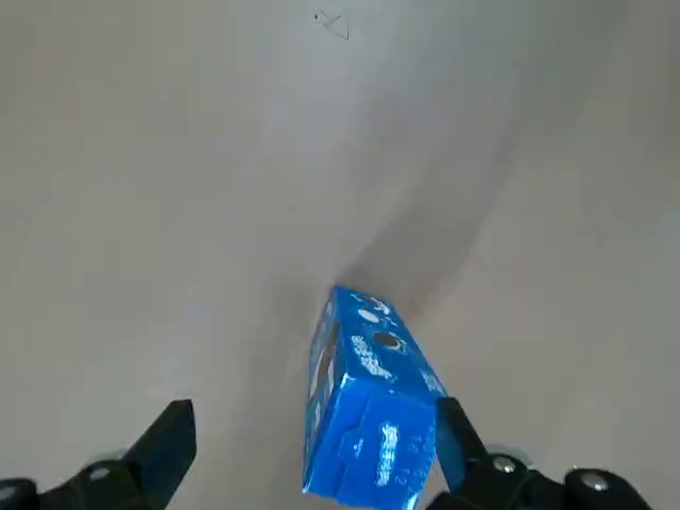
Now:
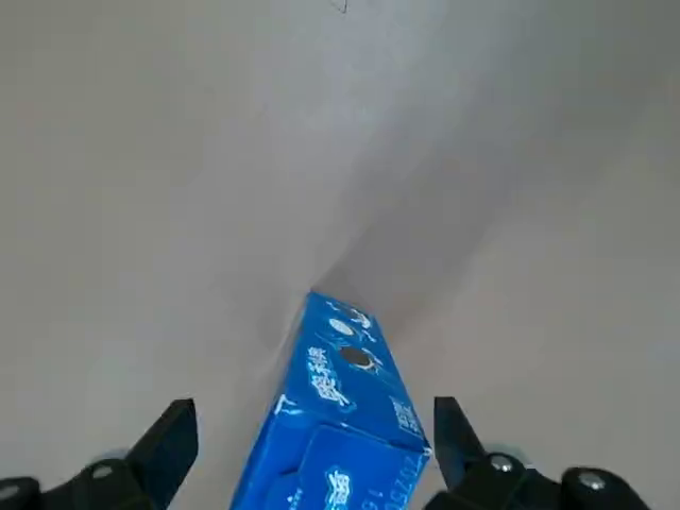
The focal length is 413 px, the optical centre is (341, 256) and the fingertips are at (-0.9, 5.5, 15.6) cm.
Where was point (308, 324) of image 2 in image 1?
[344, 316]
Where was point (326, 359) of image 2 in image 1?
[366, 344]
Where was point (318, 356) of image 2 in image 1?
[359, 342]
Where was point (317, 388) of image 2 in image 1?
[367, 367]
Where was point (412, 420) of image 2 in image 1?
[437, 385]
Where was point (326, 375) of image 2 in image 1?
[370, 356]
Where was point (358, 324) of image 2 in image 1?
[380, 312]
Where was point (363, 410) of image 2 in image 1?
[403, 380]
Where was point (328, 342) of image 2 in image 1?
[363, 330]
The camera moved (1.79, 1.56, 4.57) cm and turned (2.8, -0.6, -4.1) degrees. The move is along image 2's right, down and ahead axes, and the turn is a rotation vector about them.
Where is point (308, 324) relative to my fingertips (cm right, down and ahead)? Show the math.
Same point in image 1: (344, 316)
Lens distortion: small
Corrected for the turn = (344, 316) rotated by (-2.8, 0.6, 4.1) degrees = (343, 337)
Parallax in x = 343 − 308 = 35 px
Pixels from centre = 343 − 341 = 2 px
Depth = (focal length × move right − pixels from centre × move ahead) / parallax = (413 × 1.79 − 2 × 4.57) / 35 = (739.27 − 9.14) / 35 = 730.13 / 35 = 20.9 cm
Right of the camera = (x − centre x) × depth / focal length = (308 − 341) × 20.9 / 413 = -1.7 cm
Down from the camera = (y − centre y) × depth / focal length = (324 − 256) × 20.9 / 413 = 3.4 cm
Offset = (right, down, depth) − fingertips = (-1.7, 3.4, 20.9) − (-0.9, 5.5, 15.6) = (-0.8, -2.1, 5.3) cm
If I closed now, would that point be between the fingertips? no
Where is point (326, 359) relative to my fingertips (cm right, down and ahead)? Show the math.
Same point in image 1: (366, 344)
Lens distortion: small
Corrected for the turn = (366, 344) rotated by (-2.8, 0.6, 4.1) degrees = (363, 367)
Parallax in x = 363 − 326 = 37 px
Pixels from centre = 363 − 341 = 22 px
Depth = (focal length × move right − pixels from centre × move ahead) / parallax = (413 × 1.79 − 22 × 4.57) / 37 = (739.27 − 100.54) / 37 = 638.73 / 37 = 17.3 cm
Right of the camera = (x − centre x) × depth / focal length = (326 − 341) × 17.3 / 413 = -0.6 cm
Down from the camera = (y − centre y) × depth / focal length = (359 − 256) × 17.3 / 413 = 4.3 cm
Offset = (right, down, depth) − fingertips = (-0.6, 4.3, 17.3) − (-0.9, 5.5, 15.6) = (0.3, -1.2, 1.7) cm
If I closed now, would that point be between the fingertips? no
